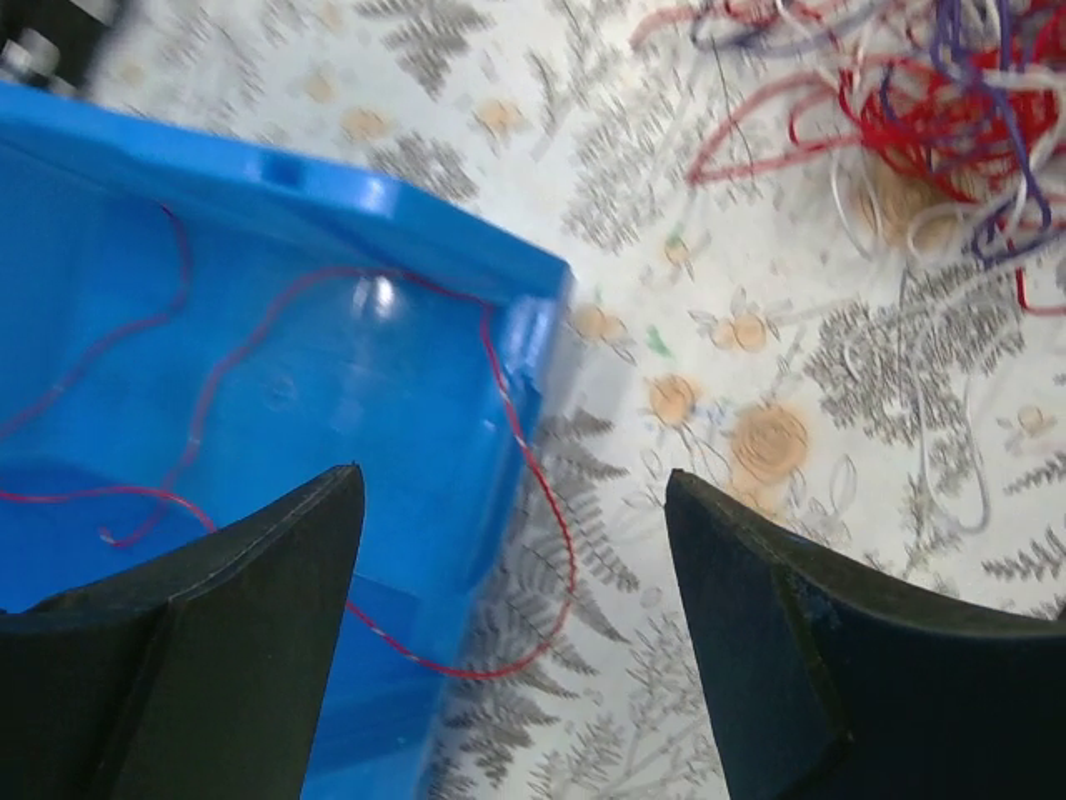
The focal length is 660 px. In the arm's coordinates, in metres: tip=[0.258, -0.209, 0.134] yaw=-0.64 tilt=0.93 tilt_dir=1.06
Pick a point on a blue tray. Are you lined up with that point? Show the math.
Blue tray: at (417, 234)
Where the gripper would land if it went straight down: (566, 463)
Gap right in the picture ~ -0.027 m
Gap up in the picture ~ 0.062 m
Picture right, in the arm's axes = (cos(yaw), sin(yaw)) = (cos(-0.64), sin(-0.64)) = (0.802, -0.597)
Picture up, in the arm's axes = (-sin(yaw), cos(yaw)) = (0.597, 0.802)
Move = gap right * picture right + gap up * picture up = -0.027 * (0.802, -0.597) + 0.062 * (0.597, 0.802) = (0.015, 0.066) m
Goal = tip + move = (0.258, -0.209) + (0.015, 0.066) = (0.273, -0.143) m
Length of the move = sqrt(0.015**2 + 0.066**2) = 0.068 m
Lined up (within 0.02 m)? 0.068 >= 0.02, so no
